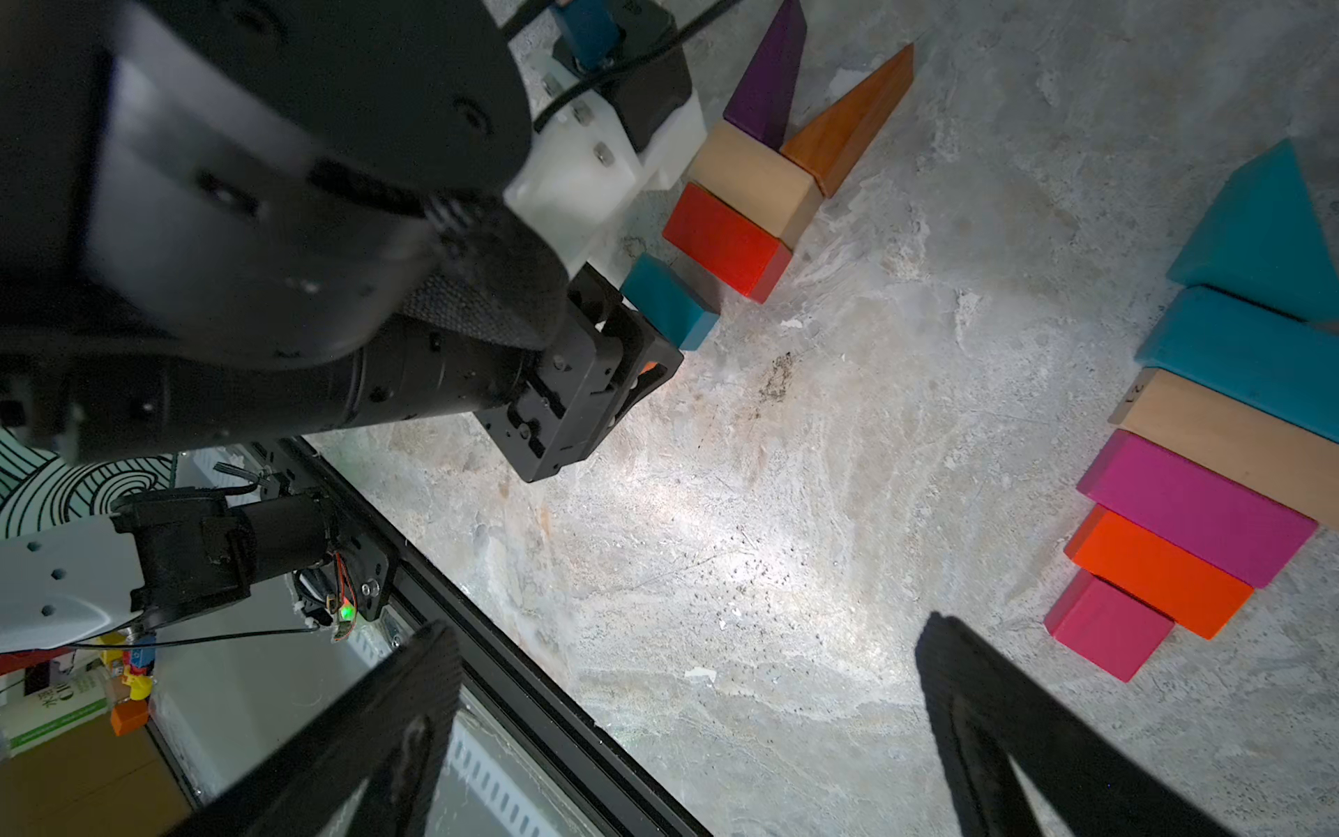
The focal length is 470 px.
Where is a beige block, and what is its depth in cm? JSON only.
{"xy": [769, 190], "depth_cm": 22.4}
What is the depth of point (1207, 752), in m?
0.189
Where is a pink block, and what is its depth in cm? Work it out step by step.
Location: (1099, 620)
Opposite edges: (1086, 658), (1126, 594)
Apparent size = sqrt((1126 - 1086)^2 + (658 - 594)^2) = 75 px
Physical size: about 3.0 cm
Distance = focal length * physical size / apparent size = 470 * 3.0 / 75 = 18.8 cm
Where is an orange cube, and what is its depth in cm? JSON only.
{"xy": [1118, 550], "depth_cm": 18.9}
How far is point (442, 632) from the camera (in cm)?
9.2
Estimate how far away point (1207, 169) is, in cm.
18.2
